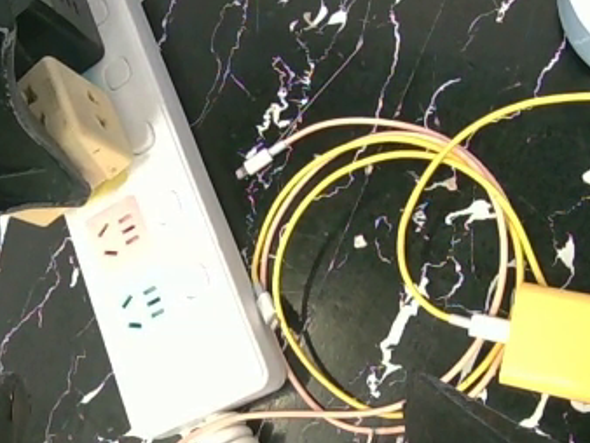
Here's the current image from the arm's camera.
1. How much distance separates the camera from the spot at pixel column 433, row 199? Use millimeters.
approx. 330 mm
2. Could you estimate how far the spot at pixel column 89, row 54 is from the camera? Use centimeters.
approx. 36.8 cm
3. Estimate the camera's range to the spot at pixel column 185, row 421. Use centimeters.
approx. 31.4 cm
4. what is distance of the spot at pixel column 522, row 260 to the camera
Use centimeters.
approx. 30.5 cm
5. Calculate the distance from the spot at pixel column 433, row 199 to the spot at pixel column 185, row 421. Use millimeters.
approx. 156 mm
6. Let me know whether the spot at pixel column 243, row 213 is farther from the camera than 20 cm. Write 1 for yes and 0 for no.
1
